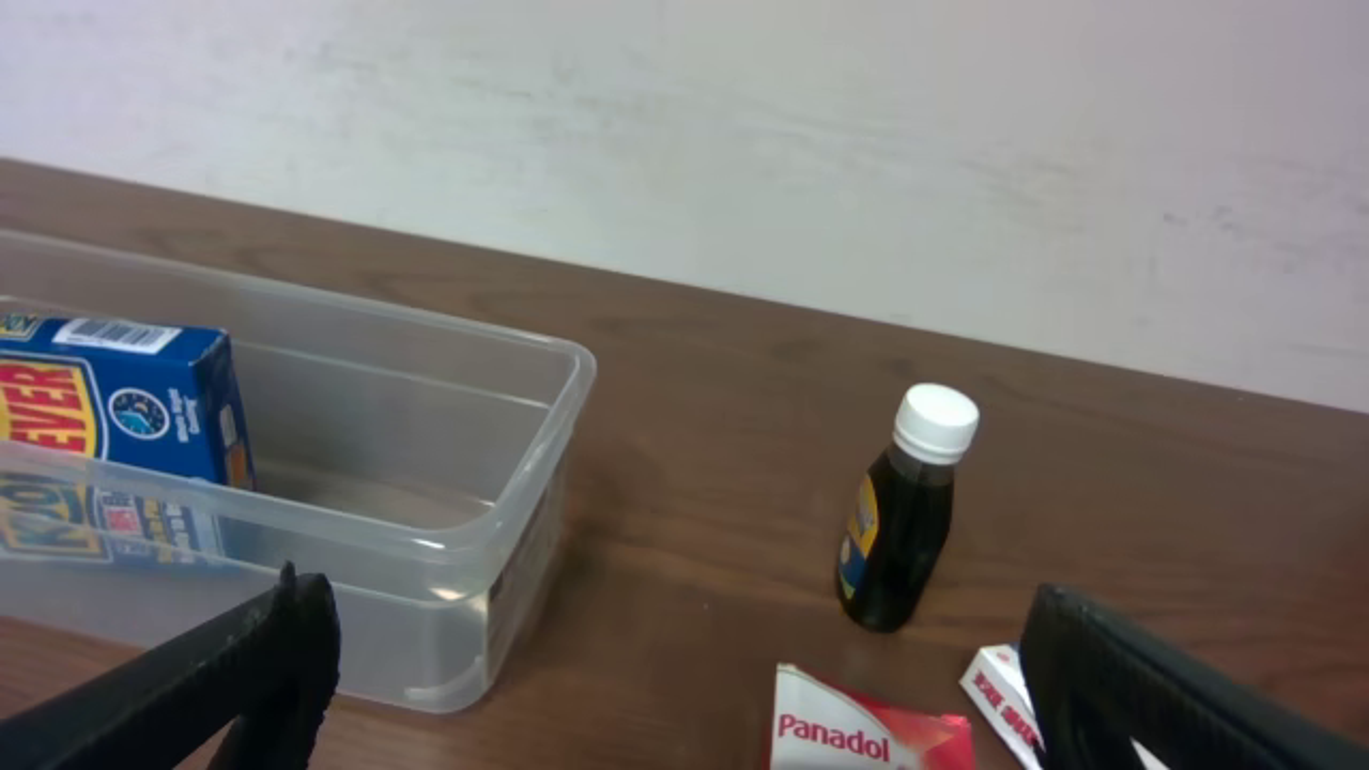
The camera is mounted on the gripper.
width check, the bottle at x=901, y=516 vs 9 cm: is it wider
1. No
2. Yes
1. No
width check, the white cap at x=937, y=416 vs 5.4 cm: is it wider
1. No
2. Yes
1. No
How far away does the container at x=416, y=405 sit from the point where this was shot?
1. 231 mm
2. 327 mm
2. 327 mm
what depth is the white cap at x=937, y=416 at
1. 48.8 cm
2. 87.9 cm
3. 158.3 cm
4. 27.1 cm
4. 27.1 cm
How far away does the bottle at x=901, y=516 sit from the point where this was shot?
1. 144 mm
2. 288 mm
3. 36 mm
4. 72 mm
2. 288 mm
